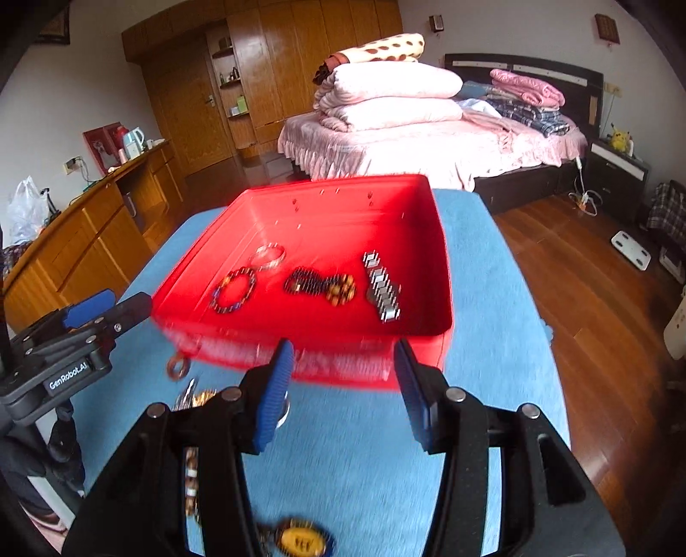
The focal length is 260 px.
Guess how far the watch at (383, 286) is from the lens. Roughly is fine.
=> The watch at (383, 286) sits 24 cm from the camera.
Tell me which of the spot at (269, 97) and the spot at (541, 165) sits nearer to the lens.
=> Of the spot at (541, 165) and the spot at (269, 97), the one nearer the lens is the spot at (541, 165).
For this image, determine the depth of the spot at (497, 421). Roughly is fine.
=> Judging by eye, the spot at (497, 421) is 6 cm from the camera.
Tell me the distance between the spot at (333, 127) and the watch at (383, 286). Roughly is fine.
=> Between the spot at (333, 127) and the watch at (383, 286), the distance is 110 cm.
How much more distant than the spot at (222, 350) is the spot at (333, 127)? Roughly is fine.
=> The depth of the spot at (333, 127) exceeds that of the spot at (222, 350) by 89 cm.
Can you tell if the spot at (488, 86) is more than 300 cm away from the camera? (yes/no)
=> no
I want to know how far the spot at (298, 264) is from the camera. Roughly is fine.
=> From the viewpoint of this photo, the spot at (298, 264) is 30 cm away.
